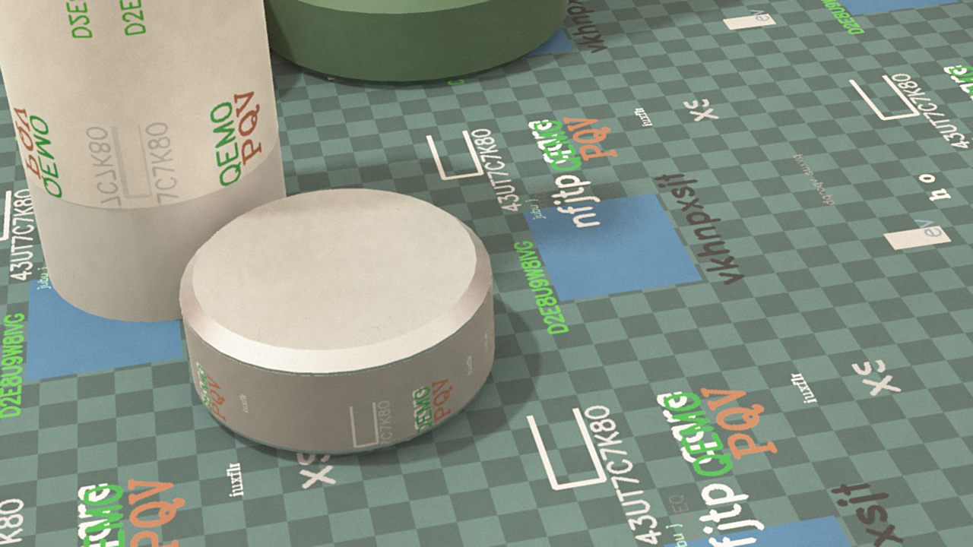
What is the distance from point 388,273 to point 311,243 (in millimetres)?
27

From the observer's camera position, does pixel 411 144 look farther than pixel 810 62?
No

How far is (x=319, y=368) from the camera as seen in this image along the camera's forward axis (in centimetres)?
40.8

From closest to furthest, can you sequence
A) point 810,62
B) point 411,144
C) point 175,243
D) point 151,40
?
1. point 151,40
2. point 175,243
3. point 411,144
4. point 810,62

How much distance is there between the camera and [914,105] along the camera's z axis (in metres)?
0.572

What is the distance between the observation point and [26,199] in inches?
21.23

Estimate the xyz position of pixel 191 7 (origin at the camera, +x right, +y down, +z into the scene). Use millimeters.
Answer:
(-78, -71, 432)

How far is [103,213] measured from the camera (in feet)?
1.508

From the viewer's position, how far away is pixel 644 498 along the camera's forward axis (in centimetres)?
41.2

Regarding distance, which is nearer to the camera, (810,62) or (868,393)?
(868,393)

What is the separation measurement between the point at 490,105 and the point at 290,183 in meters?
0.083

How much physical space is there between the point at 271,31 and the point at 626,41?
5.30 inches

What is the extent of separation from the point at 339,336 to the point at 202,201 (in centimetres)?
7.5

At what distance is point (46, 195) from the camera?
46.7cm

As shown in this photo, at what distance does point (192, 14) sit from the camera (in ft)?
1.419

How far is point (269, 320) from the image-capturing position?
42.0 cm

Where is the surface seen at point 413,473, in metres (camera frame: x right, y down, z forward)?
(-0.019, 0.052, 0.422)

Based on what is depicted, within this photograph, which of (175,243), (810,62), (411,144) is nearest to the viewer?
(175,243)

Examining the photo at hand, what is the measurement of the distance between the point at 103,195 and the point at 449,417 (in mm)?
117

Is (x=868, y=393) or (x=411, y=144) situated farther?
(x=411, y=144)

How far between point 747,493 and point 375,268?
11.5 centimetres

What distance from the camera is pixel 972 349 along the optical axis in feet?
1.502

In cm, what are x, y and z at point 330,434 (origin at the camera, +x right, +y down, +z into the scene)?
(-4.0, 4.2, 42.0)
